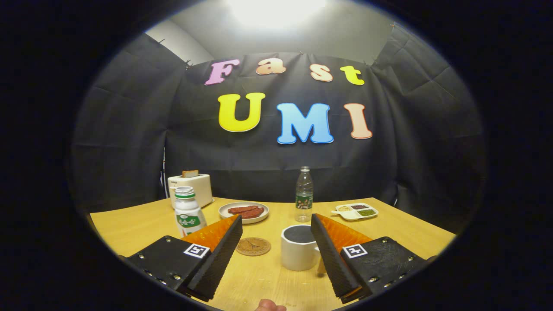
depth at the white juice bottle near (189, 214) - 0.202 m
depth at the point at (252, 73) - 0.882 m
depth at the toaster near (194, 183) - 0.524 m
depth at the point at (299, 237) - 0.219 m
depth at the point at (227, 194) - 0.857 m
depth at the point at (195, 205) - 0.223 m
